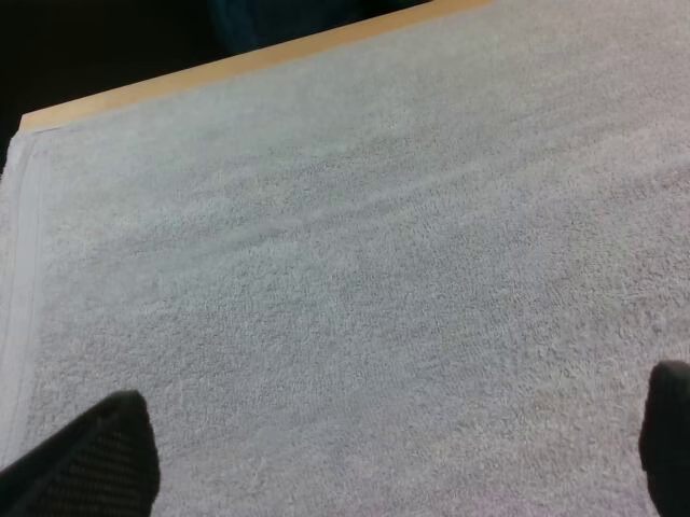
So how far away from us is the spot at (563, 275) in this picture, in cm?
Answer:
Looks like 33.7cm.
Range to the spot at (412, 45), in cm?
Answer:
About 46.7cm from the camera.
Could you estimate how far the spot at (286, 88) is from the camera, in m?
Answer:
0.452m.
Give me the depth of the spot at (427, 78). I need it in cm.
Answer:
Estimated at 44.4cm.
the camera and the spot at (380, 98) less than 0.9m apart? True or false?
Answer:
true
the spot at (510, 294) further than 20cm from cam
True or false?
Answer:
true
